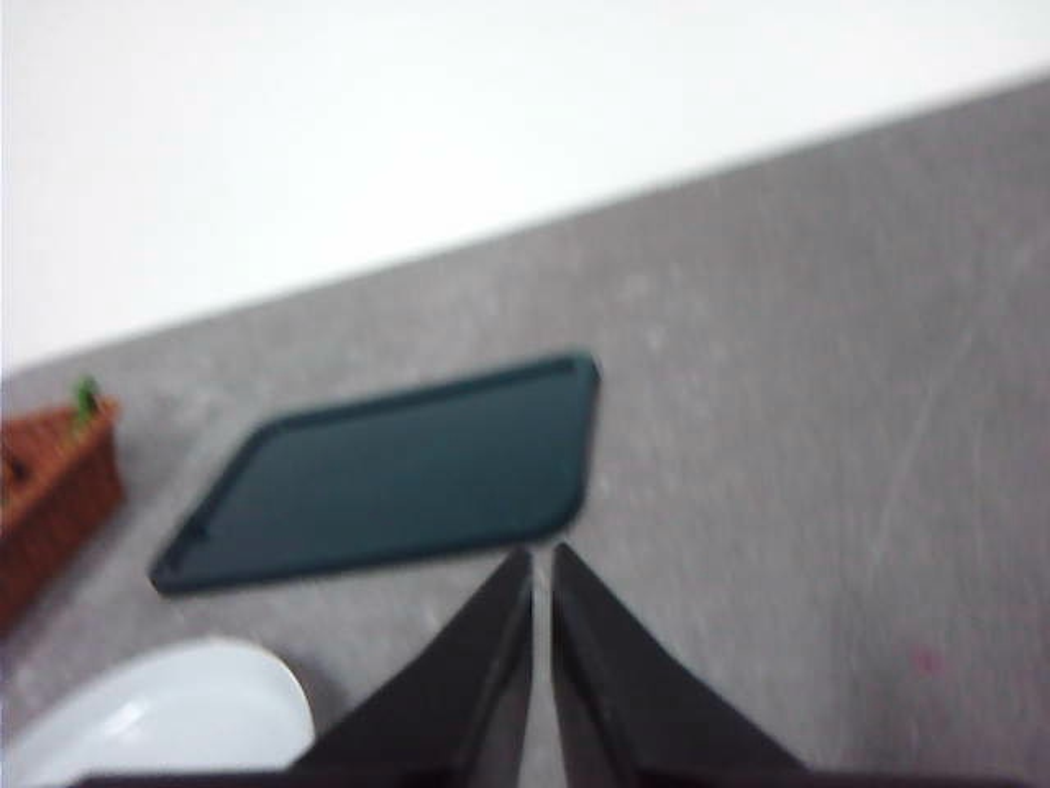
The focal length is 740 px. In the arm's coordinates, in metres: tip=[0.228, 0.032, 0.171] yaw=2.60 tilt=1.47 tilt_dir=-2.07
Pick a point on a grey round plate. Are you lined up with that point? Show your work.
Grey round plate: pixel (156, 714)
Spot straight below the gripper: below the picture
Error right in the picture ~ -0.241 m
Error up in the picture ~ 0.141 m
Picture right, in the arm's axes = (cos(yaw), sin(yaw)) = (cos(2.60), sin(2.60)) = (-0.857, 0.516)
Picture up, in the arm's axes = (-sin(yaw), cos(yaw)) = (-0.516, -0.857)
Move = error right * picture right + error up * picture up = -0.241 * (-0.857, 0.516) + 0.141 * (-0.516, -0.857) = (0.134, -0.245) m
Goal = tip + move = (0.228, 0.032) + (0.134, -0.245) = (0.362, -0.213) m
Distance to move = sqrt(0.134**2 + (-0.245)**2) = 0.279 m
Lined up (within 0.02 m)? 0.279 >= 0.02, so no
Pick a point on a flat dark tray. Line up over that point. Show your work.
Flat dark tray: pixel (392, 468)
Spot straight below the gripper: below the picture
Error right in the picture ~ -0.144 m
Error up in the picture ~ 0.284 m
Picture right, in the arm's axes = (cos(yaw), sin(yaw)) = (cos(2.60), sin(2.60)) = (-0.857, 0.516)
Picture up, in the arm's axes = (-sin(yaw), cos(yaw)) = (-0.516, -0.857)
Move = error right * picture right + error up * picture up = -0.144 * (-0.857, 0.516) + 0.284 * (-0.516, -0.857) = (-0.023, -0.318) m
Goal = tip + move = (0.228, 0.032) + (-0.023, -0.318) = (0.205, -0.286) m
Distance to move = sqrt((-0.023)**2 + (-0.318)**2) = 0.319 m
Lined up before the move (within 0.02 m)? 0.319 >= 0.02, so no
